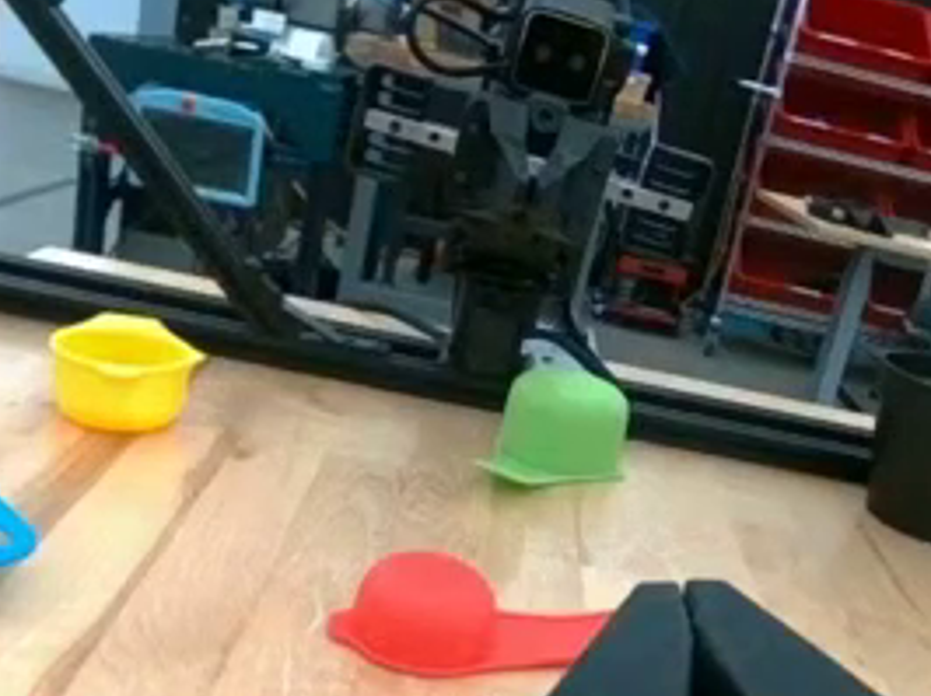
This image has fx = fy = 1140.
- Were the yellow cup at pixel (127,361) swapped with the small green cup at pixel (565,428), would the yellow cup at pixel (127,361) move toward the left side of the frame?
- No.
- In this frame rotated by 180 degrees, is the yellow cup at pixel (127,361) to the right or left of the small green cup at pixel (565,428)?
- Right.
